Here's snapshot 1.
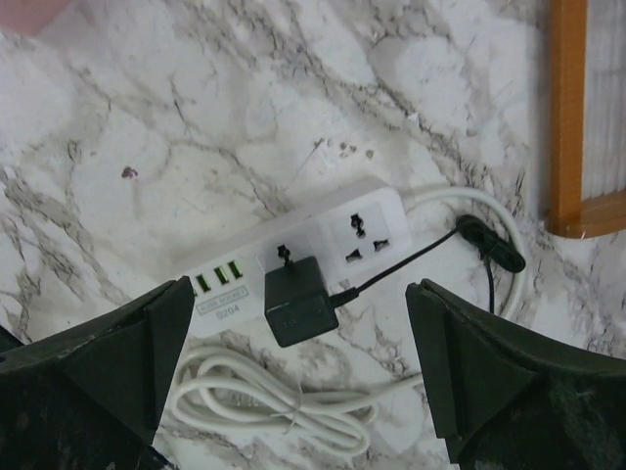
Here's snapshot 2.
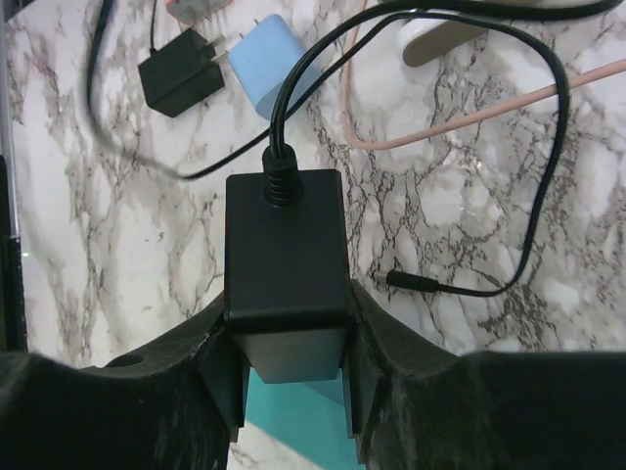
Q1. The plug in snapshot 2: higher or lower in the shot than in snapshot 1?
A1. higher

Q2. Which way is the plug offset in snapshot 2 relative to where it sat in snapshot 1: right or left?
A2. left

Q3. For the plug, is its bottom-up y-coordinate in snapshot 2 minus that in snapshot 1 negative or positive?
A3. positive

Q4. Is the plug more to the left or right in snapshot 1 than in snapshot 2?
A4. right

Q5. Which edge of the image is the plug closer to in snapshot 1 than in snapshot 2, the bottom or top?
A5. bottom

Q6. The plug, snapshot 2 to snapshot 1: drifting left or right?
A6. right

